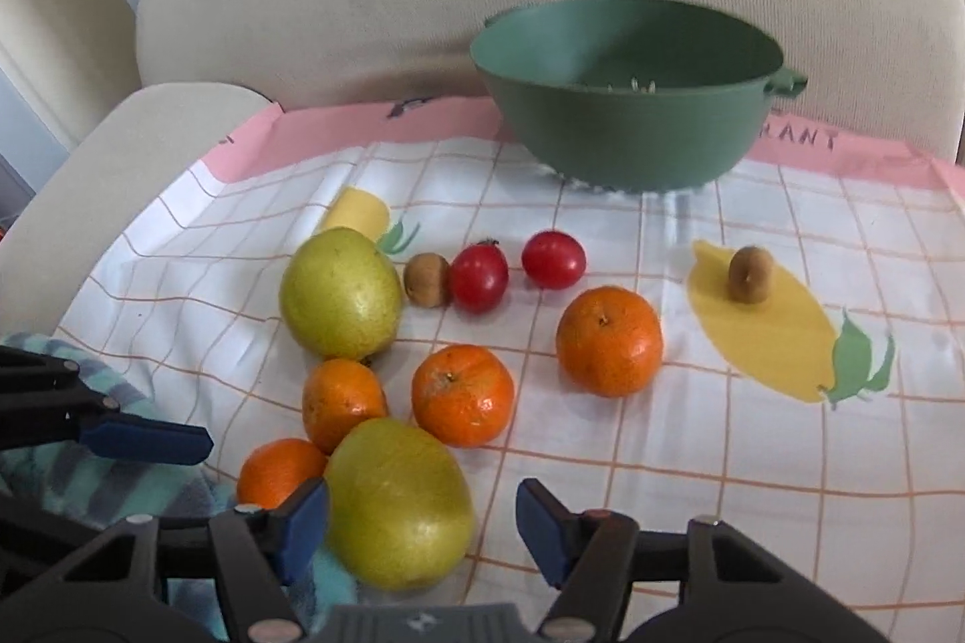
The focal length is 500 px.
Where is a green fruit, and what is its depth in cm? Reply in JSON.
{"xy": [402, 512], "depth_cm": 16.8}
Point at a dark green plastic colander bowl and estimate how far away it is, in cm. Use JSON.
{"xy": [558, 65], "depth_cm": 32.1}
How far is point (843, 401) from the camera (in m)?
0.169
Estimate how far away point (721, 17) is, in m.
0.237
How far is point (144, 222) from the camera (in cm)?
38.6
